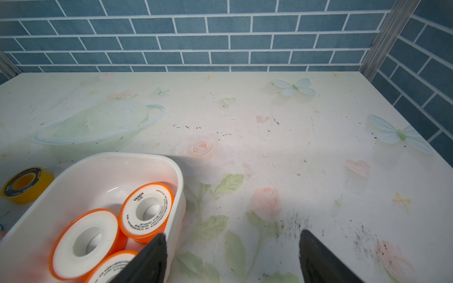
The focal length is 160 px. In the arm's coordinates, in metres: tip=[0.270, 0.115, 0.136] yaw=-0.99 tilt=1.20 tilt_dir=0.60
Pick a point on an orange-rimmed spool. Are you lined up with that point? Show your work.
Orange-rimmed spool: pixel (115, 262)
Spot straight below the gripper: (235, 270)
Offset right in the picture ≈ -0.130 m
Offset up in the picture ≈ 0.003 m
Picture right, in the arm's axes = (cos(yaw), sin(yaw)) = (cos(-0.99), sin(-0.99)) = (0.549, -0.836)
Picture up, in the arm's axes = (-sin(yaw), cos(yaw)) = (0.836, 0.549)
Move = offset right * picture right + offset up * picture up = -0.130 * (0.549, -0.836) + 0.003 * (0.836, 0.549) = (-0.069, 0.110) m
Target = tip + move = (0.270, 0.115) + (-0.069, 0.110) = (0.201, 0.225) m
Length of the move = sqrt((-0.069)^2 + 0.110^2) = 0.130 m
Lined up (within 0.02 m)? 0.130 >= 0.02, so no
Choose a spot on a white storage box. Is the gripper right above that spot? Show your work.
White storage box: pixel (96, 184)
Spot straight below the gripper: (235, 270)
Offset right in the picture ≈ -0.210 m
Offset up in the picture ≈ 0.097 m
Picture right, in the arm's axes = (cos(yaw), sin(yaw)) = (cos(-0.99), sin(-0.99)) = (0.549, -0.836)
Picture up, in the arm's axes = (-sin(yaw), cos(yaw)) = (0.836, 0.549)
Move = offset right * picture right + offset up * picture up = -0.210 * (0.549, -0.836) + 0.097 * (0.836, 0.549) = (-0.034, 0.229) m
Target = tip + move = (0.270, 0.115) + (-0.034, 0.229) = (0.236, 0.344) m
Length of the move = sqrt((-0.034)^2 + 0.229^2) = 0.232 m
Lined up (within 0.02 m)? 0.232 >= 0.02, so no
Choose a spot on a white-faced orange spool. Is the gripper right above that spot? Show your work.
White-faced orange spool: pixel (147, 206)
Spot straight below the gripper: (235, 270)
Offset right in the picture ≈ -0.124 m
Offset up in the picture ≈ 0.067 m
Picture right, in the arm's axes = (cos(yaw), sin(yaw)) = (cos(-0.99), sin(-0.99)) = (0.549, -0.836)
Picture up, in the arm's axes = (-sin(yaw), cos(yaw)) = (0.836, 0.549)
Move = offset right * picture right + offset up * picture up = -0.124 * (0.549, -0.836) + 0.067 * (0.836, 0.549) = (-0.012, 0.140) m
Target = tip + move = (0.270, 0.115) + (-0.012, 0.140) = (0.258, 0.255) m
Length of the move = sqrt((-0.012)^2 + 0.140^2) = 0.141 m
Lined up (within 0.02 m)? 0.141 >= 0.02, so no
